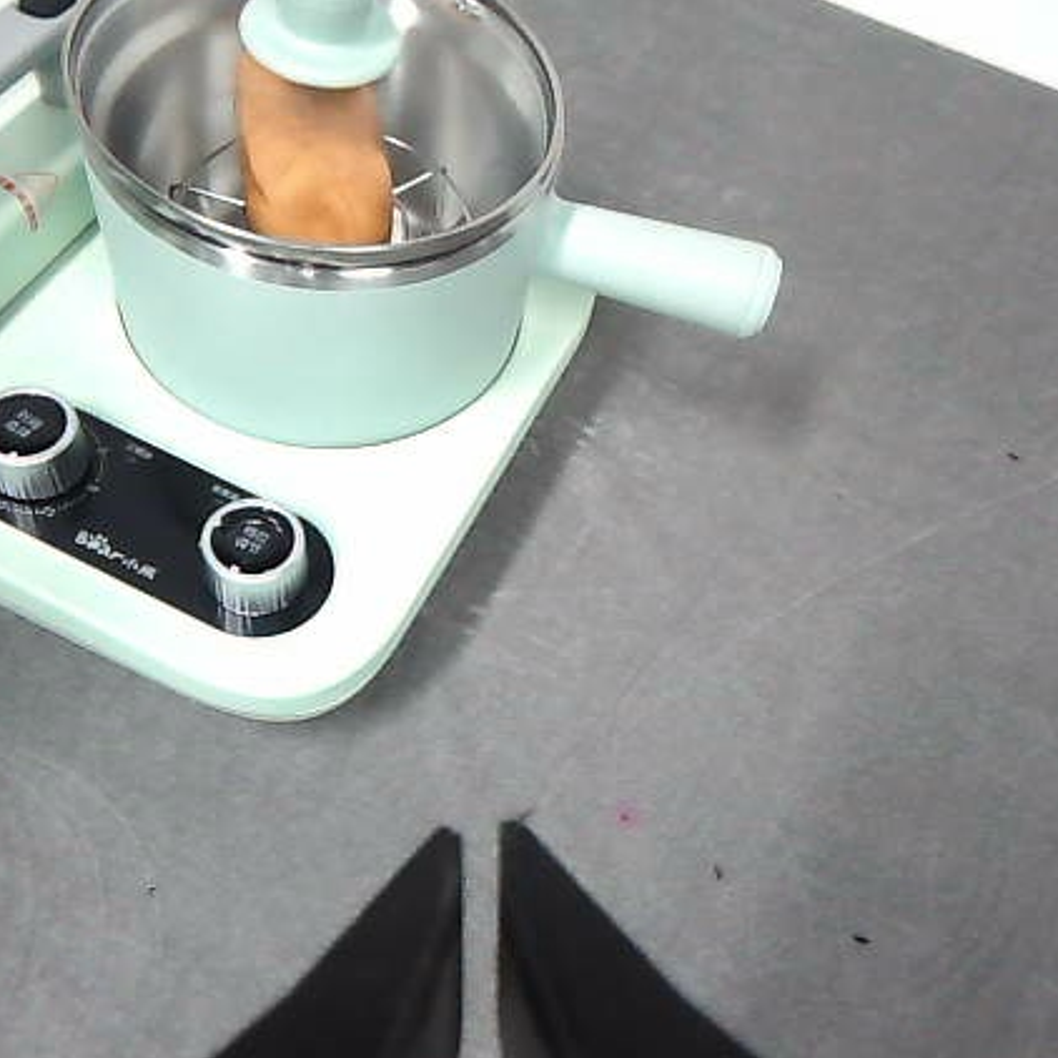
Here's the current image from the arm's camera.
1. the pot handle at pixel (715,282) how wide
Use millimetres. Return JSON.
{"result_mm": 29}
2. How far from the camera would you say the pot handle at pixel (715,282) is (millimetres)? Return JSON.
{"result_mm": 383}
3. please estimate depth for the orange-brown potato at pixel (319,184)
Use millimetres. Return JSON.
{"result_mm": 366}
